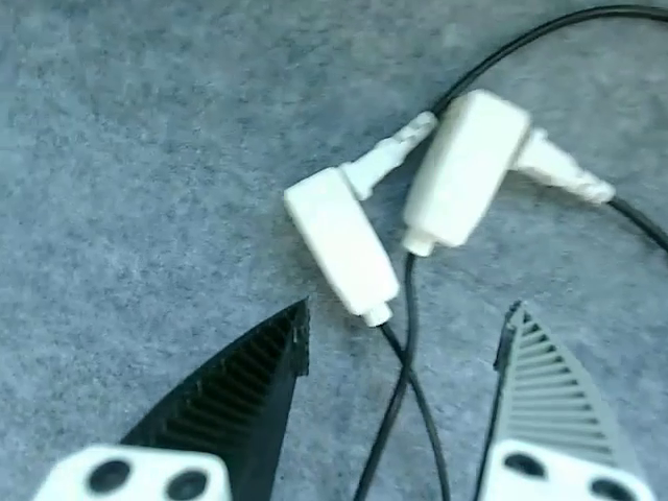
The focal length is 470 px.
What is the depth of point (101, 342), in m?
0.19
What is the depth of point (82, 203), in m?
0.18
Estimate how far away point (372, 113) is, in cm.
17.2
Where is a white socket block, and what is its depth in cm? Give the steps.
Location: (328, 214)
Edges: (308, 178), (385, 320)
Span in pixels = √((385 - 308)² + (320 - 178)²) = 162 px
Real span ≈ 5.5 cm
Depth = focal length × real span / span in pixels = 470 × 5.5 / 162 = 16.0 cm
